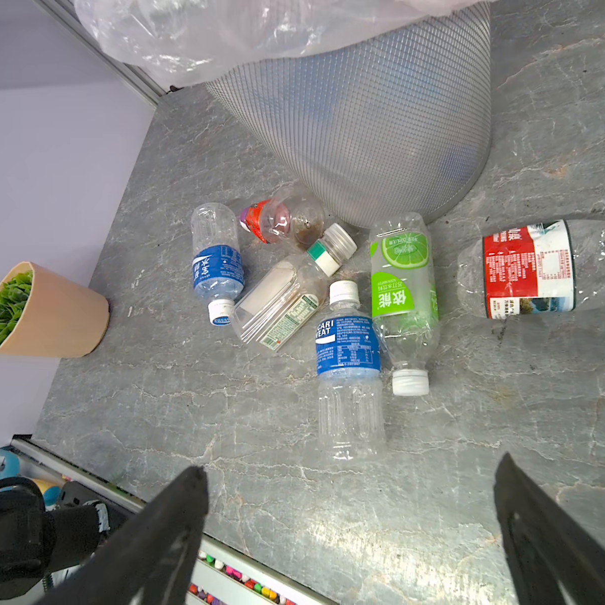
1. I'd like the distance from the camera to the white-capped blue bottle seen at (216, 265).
43.5 centimetres
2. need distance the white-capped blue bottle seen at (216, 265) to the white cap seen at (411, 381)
28.5 centimetres
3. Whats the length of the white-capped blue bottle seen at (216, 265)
16.7 centimetres
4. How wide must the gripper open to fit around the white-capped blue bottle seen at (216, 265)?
6.1 centimetres
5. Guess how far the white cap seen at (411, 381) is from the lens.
29.6 centimetres
